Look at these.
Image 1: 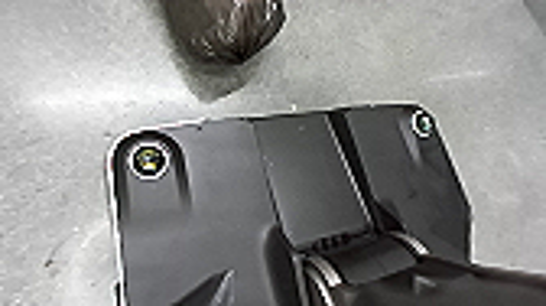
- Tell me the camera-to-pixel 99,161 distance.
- 68.3 centimeters
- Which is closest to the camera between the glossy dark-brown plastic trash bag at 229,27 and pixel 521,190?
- the glossy dark-brown plastic trash bag at 229,27
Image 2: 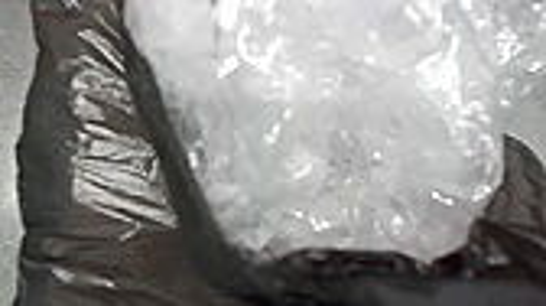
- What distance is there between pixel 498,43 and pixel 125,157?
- 19.2 centimeters
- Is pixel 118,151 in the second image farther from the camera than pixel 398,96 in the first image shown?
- nope
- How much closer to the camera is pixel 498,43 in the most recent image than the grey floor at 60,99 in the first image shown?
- 54.6 centimeters
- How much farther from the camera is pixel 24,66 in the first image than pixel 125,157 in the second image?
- 51.6 centimeters
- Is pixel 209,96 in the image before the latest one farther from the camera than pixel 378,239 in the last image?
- yep
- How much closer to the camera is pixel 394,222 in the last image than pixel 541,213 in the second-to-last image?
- 106.0 centimeters
